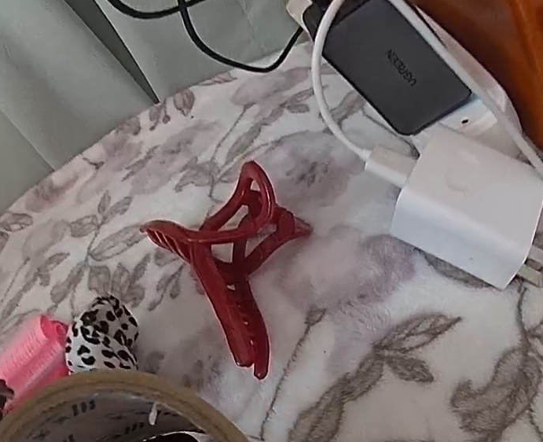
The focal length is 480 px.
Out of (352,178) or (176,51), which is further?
(176,51)

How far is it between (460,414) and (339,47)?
0.467 ft

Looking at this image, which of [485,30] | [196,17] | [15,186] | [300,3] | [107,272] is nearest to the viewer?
[485,30]

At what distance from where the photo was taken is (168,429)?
0.141 metres

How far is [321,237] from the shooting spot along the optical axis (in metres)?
0.226

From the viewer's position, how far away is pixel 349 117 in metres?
0.283

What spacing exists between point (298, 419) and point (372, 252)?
7.9cm

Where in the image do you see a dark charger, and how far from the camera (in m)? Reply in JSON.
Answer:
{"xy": [390, 66], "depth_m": 0.188}

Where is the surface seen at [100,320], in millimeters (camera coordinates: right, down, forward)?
(-72, 39, 192)

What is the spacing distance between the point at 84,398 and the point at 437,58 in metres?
0.178

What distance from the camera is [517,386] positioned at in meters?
0.140

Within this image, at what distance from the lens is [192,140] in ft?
1.149

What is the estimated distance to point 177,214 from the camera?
0.967 ft

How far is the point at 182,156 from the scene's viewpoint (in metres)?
0.339

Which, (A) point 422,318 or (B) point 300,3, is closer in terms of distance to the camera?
(A) point 422,318

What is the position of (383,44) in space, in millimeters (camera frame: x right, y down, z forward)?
(43, -73, 181)

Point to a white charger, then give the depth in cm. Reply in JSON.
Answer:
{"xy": [469, 207], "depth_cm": 16.1}

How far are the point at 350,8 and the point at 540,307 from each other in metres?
0.132

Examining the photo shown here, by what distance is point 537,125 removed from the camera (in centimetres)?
19.8
